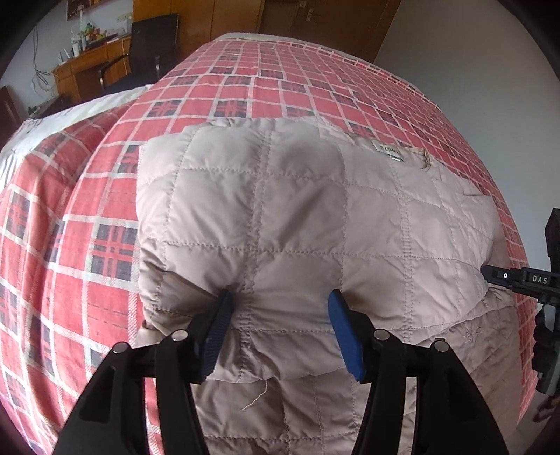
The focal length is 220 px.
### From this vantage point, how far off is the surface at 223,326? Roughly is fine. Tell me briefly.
Maybe 4 inches.

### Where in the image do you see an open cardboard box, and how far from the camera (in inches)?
The camera can't see the open cardboard box from here.

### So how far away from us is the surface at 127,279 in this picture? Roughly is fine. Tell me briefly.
It's about 5 inches away.

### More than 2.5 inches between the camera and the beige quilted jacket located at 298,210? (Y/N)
Y

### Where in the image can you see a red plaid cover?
245,88

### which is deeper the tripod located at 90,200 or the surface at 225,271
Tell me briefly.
I don't see the tripod anywhere in the frame.

